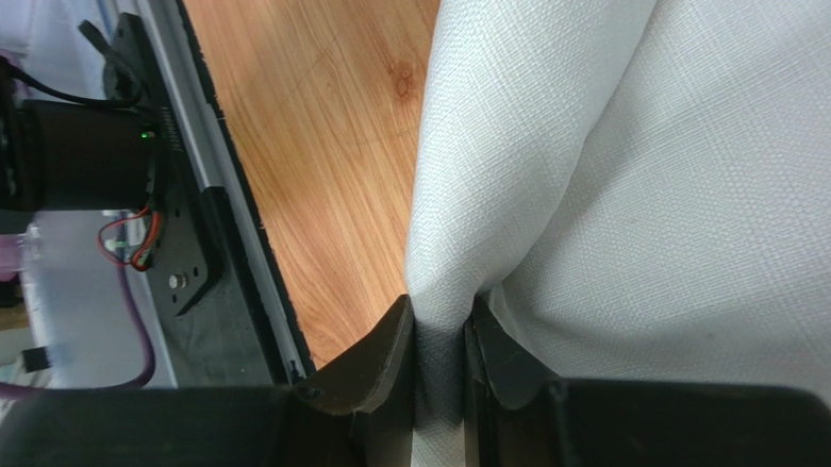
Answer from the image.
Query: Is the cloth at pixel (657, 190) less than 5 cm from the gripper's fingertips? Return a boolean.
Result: false
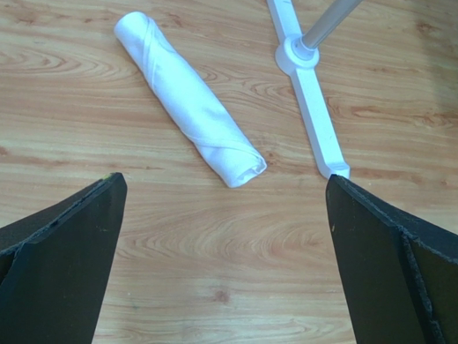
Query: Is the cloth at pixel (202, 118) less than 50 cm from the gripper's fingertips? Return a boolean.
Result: true
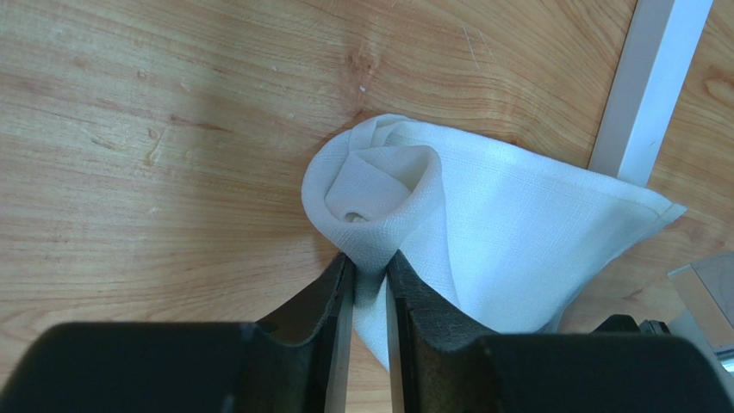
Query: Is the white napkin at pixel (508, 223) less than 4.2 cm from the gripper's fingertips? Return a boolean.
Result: false
